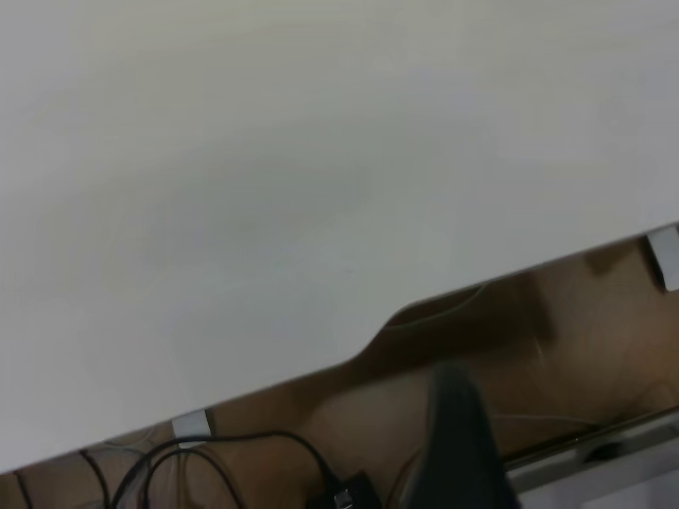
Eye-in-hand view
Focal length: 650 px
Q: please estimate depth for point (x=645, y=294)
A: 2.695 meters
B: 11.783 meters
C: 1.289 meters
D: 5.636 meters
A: C: 1.289 meters
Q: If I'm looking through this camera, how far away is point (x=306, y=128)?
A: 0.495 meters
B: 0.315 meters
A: A: 0.495 meters
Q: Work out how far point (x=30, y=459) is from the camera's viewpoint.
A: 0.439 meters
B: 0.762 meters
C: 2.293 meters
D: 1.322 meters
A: A: 0.439 meters
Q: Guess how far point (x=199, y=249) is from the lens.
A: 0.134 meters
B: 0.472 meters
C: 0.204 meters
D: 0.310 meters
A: B: 0.472 meters
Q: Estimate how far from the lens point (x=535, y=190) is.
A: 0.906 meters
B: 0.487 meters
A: B: 0.487 meters
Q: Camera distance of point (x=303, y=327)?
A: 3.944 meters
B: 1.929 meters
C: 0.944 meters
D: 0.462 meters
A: D: 0.462 meters
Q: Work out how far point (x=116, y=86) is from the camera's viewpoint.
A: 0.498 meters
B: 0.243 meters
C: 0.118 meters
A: A: 0.498 meters
